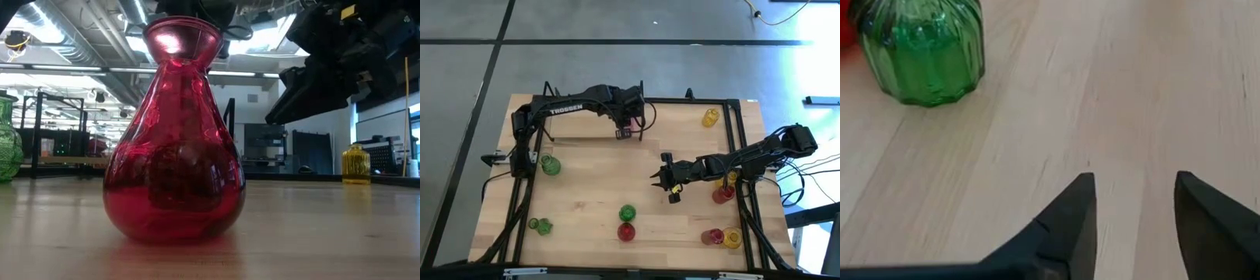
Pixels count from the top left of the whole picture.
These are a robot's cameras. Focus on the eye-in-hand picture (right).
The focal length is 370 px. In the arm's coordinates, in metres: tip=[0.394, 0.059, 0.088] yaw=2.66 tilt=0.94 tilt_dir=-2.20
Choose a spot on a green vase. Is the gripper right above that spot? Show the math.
Green vase: at (918, 29)
Where the gripper would land: (1084, 263)
Gap right in the picture ≈ -0.091 m
Gap up in the picture ≈ 0.091 m
Picture right, in the arm's axes = (cos(yaw), sin(yaw)) = (cos(2.66), sin(2.66)) = (-0.886, 0.463)
Picture up, in the arm's axes = (-sin(yaw), cos(yaw)) = (-0.463, -0.886)
Move = gap right × picture right + gap up × picture up = -0.091 × (-0.886, 0.463) + 0.091 × (-0.463, -0.886) = (0.038, -0.123) m
New position = tip + move = (0.394, 0.059) + (0.038, -0.123) = (0.432, -0.064) m
Length of the move = √(0.038² + (-0.123)²) = 0.129 m
Lined up (within 0.02 m)? 0.129 ≥ 0.02, so no
